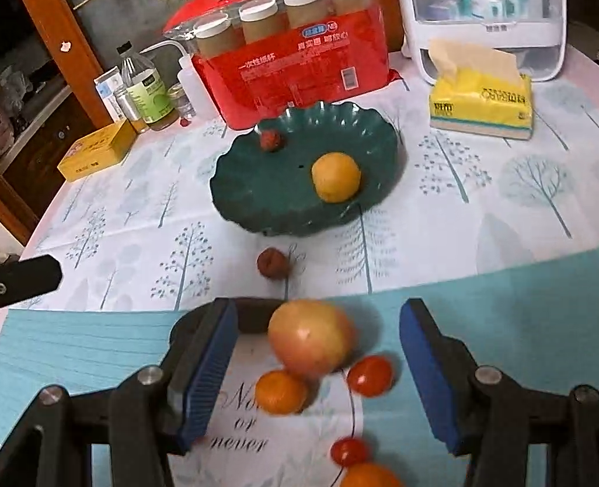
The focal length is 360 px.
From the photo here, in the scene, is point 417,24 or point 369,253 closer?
point 369,253

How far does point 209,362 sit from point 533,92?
1.823 ft

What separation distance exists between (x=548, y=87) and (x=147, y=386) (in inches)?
23.71

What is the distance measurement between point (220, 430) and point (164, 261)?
227 millimetres

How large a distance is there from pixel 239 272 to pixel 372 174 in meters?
0.18

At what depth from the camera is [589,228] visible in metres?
0.27

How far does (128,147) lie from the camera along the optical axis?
0.66m

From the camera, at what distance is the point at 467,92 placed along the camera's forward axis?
0.37 metres

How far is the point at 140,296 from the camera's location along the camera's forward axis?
399 mm

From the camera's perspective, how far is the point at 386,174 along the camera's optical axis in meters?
0.37

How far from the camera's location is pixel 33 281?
135mm

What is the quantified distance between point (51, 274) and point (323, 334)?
17.3cm

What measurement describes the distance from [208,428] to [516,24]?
1.954ft

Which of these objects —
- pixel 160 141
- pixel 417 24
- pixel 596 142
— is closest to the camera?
pixel 596 142

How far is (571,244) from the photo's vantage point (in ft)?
0.89

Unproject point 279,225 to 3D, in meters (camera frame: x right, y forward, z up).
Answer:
(-0.021, 0.382, 0.020)

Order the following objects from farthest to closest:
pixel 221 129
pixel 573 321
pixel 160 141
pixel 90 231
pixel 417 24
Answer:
pixel 160 141 → pixel 221 129 → pixel 90 231 → pixel 417 24 → pixel 573 321

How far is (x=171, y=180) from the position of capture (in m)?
0.54

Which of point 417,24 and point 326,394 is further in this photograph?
point 417,24

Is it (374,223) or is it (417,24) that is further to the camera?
(417,24)

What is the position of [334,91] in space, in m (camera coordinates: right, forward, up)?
(0.054, 0.516, 0.234)

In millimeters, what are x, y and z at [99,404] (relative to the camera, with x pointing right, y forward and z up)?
(-50, 72, -41)

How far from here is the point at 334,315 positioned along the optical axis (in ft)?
0.82
